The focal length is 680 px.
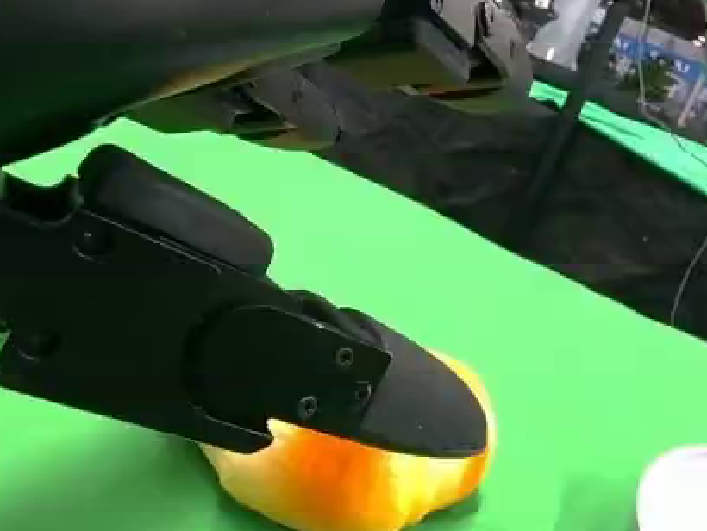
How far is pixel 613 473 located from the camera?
280 mm

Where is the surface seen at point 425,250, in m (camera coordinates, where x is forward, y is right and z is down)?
(0.474, 0.050, -0.011)

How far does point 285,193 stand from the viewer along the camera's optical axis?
0.48m

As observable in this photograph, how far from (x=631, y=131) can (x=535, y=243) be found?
21.8 centimetres

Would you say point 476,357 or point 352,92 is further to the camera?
point 352,92

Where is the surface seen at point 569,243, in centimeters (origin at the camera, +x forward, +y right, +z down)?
(92.6, 30.0, -3.0)

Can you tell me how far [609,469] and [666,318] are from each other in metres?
0.70

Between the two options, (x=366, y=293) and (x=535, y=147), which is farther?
(x=535, y=147)

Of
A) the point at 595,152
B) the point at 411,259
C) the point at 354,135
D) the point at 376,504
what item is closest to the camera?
the point at 376,504

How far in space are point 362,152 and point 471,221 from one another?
19.3 centimetres

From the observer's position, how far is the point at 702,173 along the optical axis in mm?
877

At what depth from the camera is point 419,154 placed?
97.6 cm

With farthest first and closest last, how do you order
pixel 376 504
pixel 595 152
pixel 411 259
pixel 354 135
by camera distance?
pixel 354 135 → pixel 595 152 → pixel 411 259 → pixel 376 504

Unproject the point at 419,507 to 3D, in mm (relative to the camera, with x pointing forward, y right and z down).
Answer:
(197, 19, 69)

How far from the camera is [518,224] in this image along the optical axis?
936 millimetres

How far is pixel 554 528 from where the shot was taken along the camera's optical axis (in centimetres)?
23.4

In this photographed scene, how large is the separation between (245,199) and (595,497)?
0.28 meters

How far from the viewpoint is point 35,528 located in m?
0.17

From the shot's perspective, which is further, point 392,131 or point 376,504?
point 392,131

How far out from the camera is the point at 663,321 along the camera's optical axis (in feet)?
2.98

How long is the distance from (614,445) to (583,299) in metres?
0.21

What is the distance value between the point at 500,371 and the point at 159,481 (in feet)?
0.61

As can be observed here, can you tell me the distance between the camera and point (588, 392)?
0.35 metres
